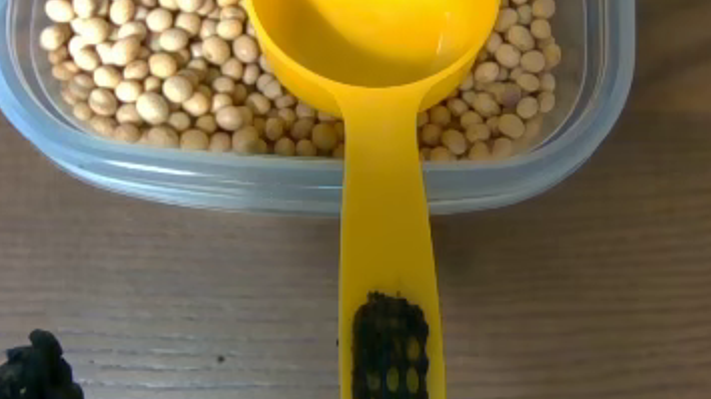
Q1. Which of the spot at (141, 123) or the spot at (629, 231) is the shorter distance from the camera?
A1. Closer: the spot at (141, 123)

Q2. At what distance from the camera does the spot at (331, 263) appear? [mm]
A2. The camera is 225 millimetres from the spot at (331, 263).

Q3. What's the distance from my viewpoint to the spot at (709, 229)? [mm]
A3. That's 231 millimetres.

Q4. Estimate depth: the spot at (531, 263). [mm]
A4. Roughly 227 millimetres.

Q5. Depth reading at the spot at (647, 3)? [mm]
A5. Approximately 241 millimetres.

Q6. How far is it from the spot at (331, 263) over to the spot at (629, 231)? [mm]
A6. Close to 107 millimetres.

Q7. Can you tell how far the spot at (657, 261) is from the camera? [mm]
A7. Roughly 229 millimetres from the viewpoint.

